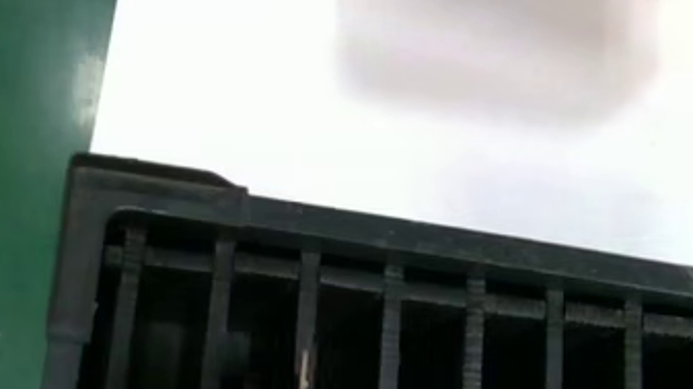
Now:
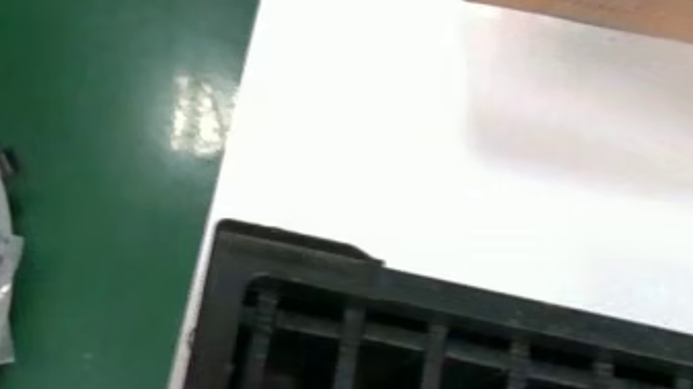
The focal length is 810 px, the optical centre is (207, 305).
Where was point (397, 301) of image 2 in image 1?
[264, 228]
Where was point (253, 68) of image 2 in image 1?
[122, 18]
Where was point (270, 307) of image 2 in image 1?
[138, 245]
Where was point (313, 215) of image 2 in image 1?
[193, 159]
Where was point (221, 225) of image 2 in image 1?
[75, 160]
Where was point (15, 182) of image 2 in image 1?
out of view
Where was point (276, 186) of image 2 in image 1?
[154, 131]
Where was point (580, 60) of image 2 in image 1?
out of view
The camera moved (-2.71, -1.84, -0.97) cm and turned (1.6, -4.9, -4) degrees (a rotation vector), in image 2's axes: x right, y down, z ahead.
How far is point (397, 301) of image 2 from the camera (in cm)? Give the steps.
In image 1: (264, 228)
Lens distortion: small
Corrected for the turn = (264, 228) rotated by (-1.6, 4.9, 4) degrees = (338, 257)
Disparity in x = 338 − 397 = -59 px
Pixels from centre = 338 − 207 = 131 px
Depth = (focal length × move right − pixels from centre × move ahead) ÷ disparity = (810 × (-2.71) − 131 × (-0.97)) ÷ (-59) = (-2195.1 − (-127.07)) ÷ (-59) = -2068.03 ÷ (-59) = 35.1 cm
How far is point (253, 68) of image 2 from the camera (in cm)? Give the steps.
In image 1: (122, 18)
Lens distortion: small
Corrected for the turn = (122, 18) rotated by (-1.6, 4.9, 4) degrees = (211, 42)
Disparity in x = 211 − 253 = -42 px
Pixels from centre = 211 − 207 = 4 px
Depth = (focal length × move right − pixels from centre × move ahead) ÷ disparity = (810 × (-2.71) − 4 × (-0.97)) ÷ (-42) = (-2195.1 − (-3.88)) ÷ (-42) = -2191.22 ÷ (-42) = 52.2 cm
